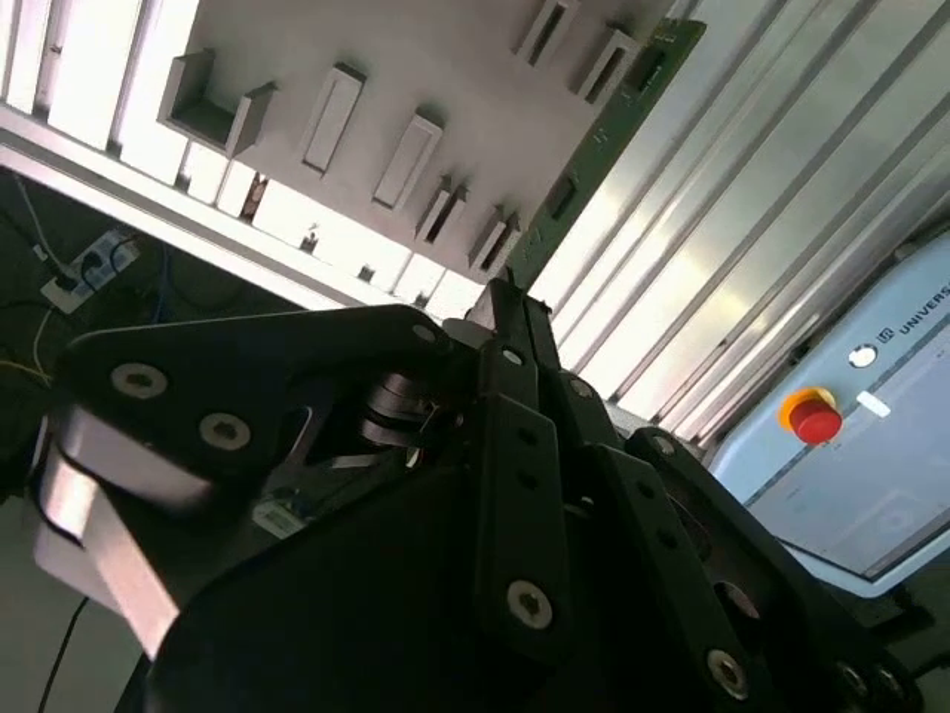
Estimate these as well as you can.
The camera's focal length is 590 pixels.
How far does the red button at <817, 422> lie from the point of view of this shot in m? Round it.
0.38 metres
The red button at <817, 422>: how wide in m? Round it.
0.03 metres
